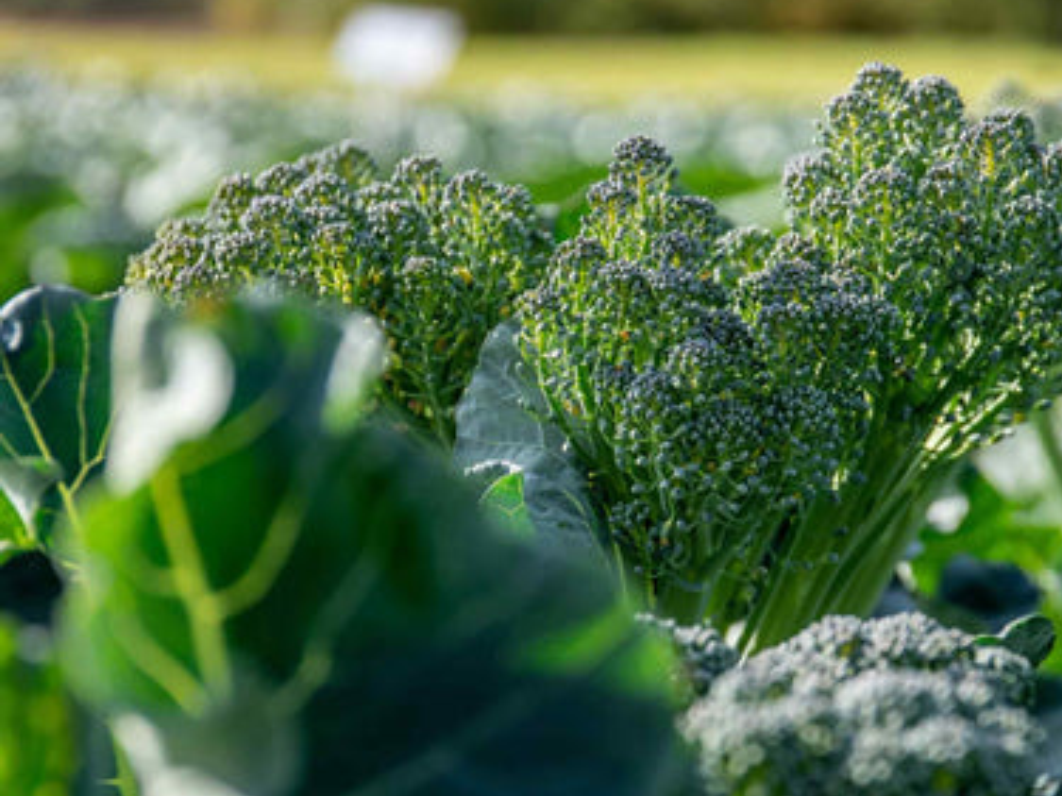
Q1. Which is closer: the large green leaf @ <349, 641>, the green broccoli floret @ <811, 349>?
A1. large green leaf

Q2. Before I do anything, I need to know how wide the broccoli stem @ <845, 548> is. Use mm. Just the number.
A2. 37

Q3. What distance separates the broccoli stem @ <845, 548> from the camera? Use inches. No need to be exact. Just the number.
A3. 29

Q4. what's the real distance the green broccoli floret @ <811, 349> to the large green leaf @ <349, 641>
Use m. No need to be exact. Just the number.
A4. 0.23

